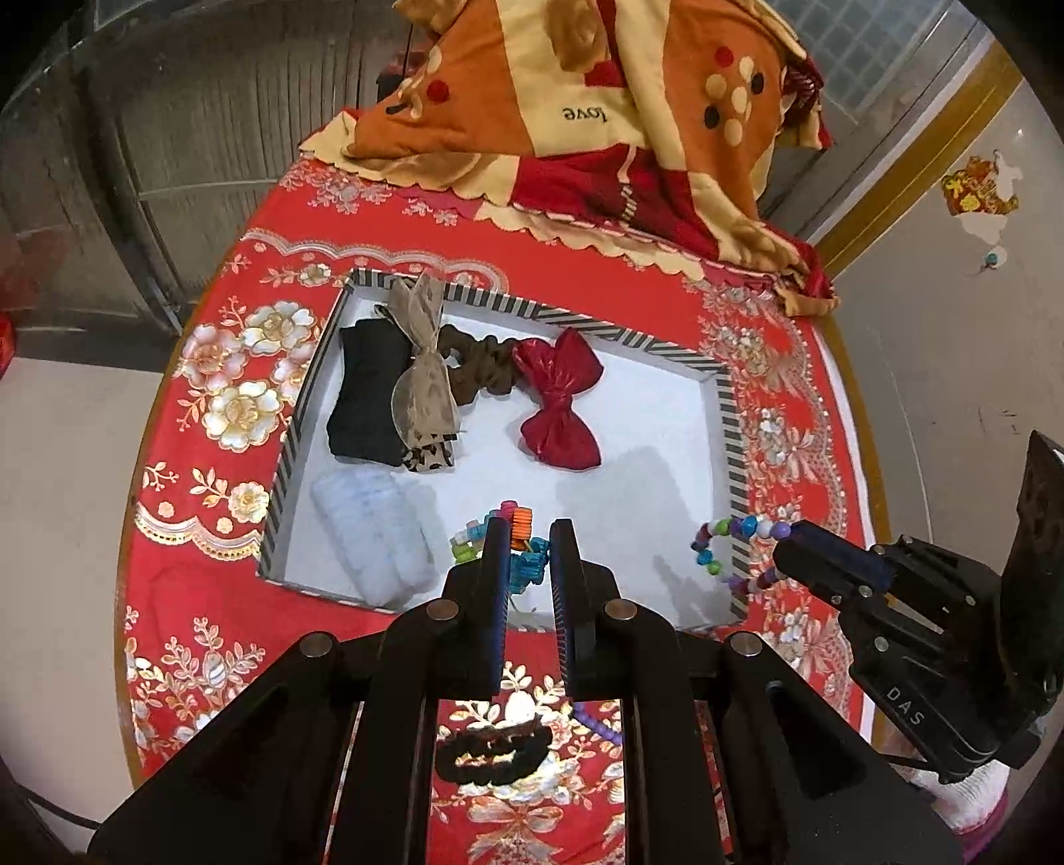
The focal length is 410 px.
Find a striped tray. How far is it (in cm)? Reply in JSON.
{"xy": [663, 418], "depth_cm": 34.0}
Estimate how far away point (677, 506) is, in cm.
31.2
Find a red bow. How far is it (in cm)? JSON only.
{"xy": [566, 367], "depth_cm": 30.7}
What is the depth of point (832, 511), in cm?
37.3
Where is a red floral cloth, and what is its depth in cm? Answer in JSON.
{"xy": [201, 626], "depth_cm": 18.4}
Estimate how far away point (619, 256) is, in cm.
41.1
